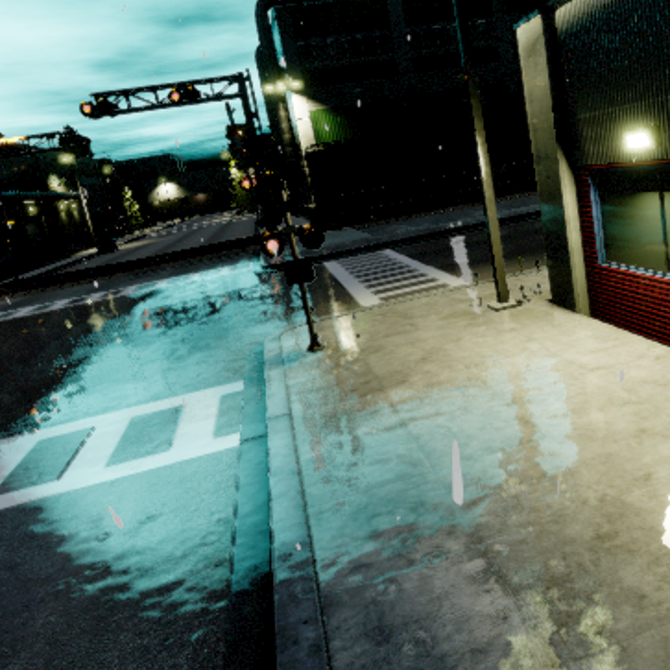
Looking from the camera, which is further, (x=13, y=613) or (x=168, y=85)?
(x=168, y=85)

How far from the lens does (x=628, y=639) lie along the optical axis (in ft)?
11.3

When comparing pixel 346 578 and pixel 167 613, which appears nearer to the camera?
pixel 346 578

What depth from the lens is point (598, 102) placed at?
784 cm

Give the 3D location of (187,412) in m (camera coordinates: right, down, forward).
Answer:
(-2.28, 1.20, 10.01)

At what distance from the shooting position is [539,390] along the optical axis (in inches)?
278

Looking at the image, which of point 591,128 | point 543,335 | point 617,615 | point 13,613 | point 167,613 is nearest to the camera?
point 617,615

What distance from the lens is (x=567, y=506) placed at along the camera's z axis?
4.78 meters

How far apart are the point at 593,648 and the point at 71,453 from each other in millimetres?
7965

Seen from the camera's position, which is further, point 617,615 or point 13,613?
point 13,613

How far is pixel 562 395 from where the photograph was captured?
6.77m

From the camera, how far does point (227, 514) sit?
6.60 metres

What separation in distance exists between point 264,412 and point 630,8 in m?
7.39

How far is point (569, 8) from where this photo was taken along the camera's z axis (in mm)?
7980

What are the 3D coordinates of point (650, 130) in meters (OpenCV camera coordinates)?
(3.96, -2.57, 6.76)

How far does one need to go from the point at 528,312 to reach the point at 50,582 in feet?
25.8

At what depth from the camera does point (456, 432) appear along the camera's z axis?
6.51 m

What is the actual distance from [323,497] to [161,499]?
2344mm

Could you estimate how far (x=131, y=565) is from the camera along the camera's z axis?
6.11 m

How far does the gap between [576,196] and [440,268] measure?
869cm

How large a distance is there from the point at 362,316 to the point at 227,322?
502cm

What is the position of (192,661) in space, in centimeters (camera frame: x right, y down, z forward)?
(-98, 234, 468)

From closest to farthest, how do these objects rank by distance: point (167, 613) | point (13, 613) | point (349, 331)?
point (167, 613), point (13, 613), point (349, 331)
